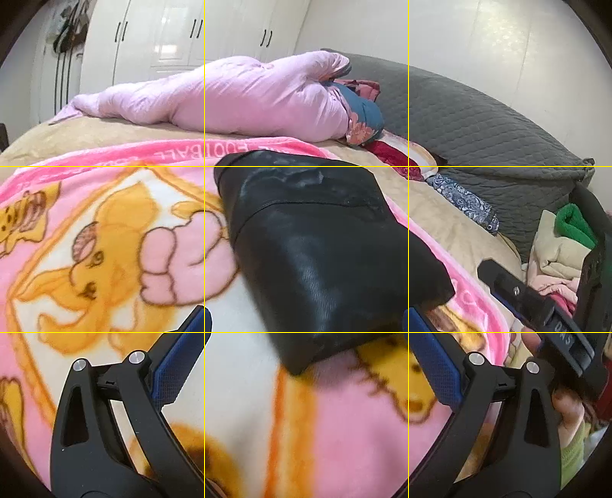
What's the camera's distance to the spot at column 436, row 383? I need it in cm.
The camera is 7.0 centimetres from the spot at column 436, row 383.

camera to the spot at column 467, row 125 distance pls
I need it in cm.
The camera is 90.1 centimetres from the spot at column 467, row 125.

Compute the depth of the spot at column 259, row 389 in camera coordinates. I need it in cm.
Estimated at 17.7 centimetres.

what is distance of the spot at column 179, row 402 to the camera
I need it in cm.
Looks like 14.5 centimetres.

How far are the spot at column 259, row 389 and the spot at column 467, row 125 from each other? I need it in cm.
approx 137.2 centimetres

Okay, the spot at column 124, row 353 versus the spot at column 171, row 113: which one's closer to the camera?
Looks like the spot at column 124, row 353.

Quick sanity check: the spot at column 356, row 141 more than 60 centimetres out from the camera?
yes

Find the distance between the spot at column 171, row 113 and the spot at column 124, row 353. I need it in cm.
Roughly 84.0 centimetres in a straight line.

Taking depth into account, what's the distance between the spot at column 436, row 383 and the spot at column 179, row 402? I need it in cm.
My estimate is 19.1 centimetres.

